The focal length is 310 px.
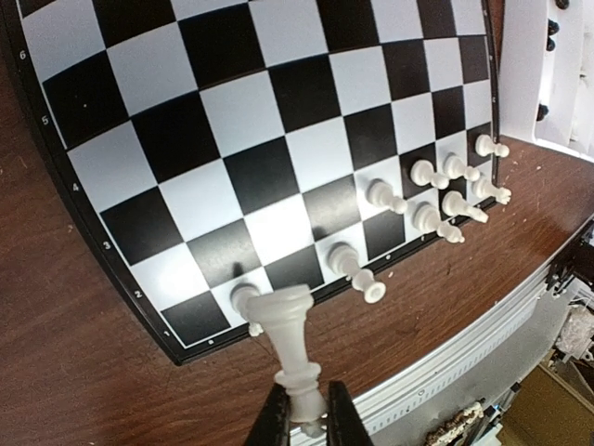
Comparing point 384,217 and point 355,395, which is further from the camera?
point 355,395

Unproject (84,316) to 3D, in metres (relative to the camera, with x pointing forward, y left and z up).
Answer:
(0.153, 0.134, -0.051)

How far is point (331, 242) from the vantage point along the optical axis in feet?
0.590

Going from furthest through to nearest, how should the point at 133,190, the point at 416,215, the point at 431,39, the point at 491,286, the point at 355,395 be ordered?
1. the point at 491,286
2. the point at 355,395
3. the point at 416,215
4. the point at 431,39
5. the point at 133,190

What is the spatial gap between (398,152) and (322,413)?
14.5cm

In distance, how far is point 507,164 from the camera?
250 mm

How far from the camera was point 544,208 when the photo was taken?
32.2 centimetres

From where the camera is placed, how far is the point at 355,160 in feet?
0.536

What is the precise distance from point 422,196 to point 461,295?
17.1cm

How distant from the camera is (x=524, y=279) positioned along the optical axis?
1.238 feet

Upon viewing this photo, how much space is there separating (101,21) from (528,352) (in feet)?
2.882

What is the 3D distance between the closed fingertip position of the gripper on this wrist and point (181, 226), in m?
0.095

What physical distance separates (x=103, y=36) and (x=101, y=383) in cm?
21.7

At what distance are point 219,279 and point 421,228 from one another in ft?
0.428

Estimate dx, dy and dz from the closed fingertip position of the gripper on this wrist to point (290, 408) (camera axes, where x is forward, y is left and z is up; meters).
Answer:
(-0.014, 0.005, 0.003)

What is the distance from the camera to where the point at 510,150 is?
0.243m

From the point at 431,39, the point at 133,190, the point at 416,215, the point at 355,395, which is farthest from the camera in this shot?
the point at 355,395

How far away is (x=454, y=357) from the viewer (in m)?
0.370

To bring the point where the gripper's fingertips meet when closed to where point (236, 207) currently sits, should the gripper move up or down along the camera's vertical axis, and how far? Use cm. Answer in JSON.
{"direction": "up", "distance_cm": 6.5}

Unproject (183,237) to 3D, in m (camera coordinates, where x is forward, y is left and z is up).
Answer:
(0.144, 0.059, -0.003)

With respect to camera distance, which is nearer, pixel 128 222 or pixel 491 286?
pixel 128 222

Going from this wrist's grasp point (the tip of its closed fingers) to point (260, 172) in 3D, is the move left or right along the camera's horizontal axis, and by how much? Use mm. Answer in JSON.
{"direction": "left", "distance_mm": 23}

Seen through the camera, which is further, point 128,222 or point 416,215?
point 416,215

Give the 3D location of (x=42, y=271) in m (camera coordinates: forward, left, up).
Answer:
(0.132, 0.148, -0.022)

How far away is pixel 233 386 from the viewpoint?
0.741ft

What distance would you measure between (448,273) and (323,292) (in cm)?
14.9

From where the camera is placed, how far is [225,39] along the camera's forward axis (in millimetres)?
113
